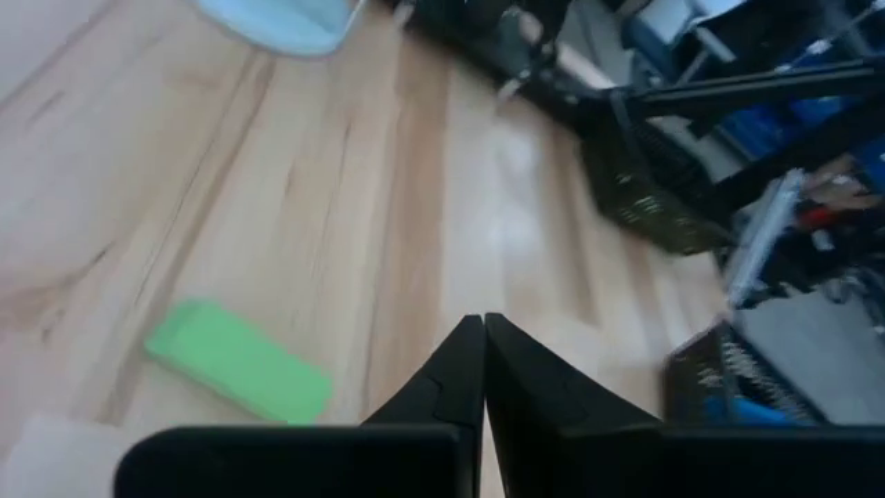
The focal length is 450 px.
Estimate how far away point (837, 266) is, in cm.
60.2
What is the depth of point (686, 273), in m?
0.441
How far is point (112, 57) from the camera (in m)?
0.185
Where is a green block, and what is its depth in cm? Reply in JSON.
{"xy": [203, 340], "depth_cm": 14.8}
